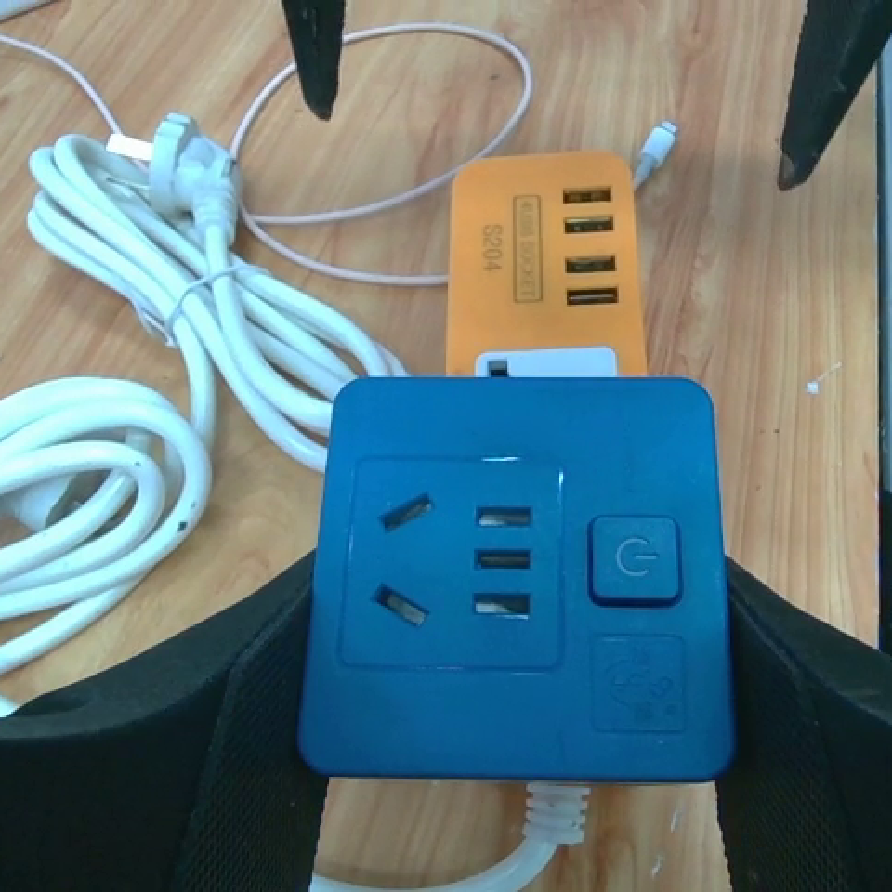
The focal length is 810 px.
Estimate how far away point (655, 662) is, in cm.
10.8
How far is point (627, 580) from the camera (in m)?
0.11
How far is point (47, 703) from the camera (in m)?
0.08
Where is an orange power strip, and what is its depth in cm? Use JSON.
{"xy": [543, 270], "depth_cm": 20.4}
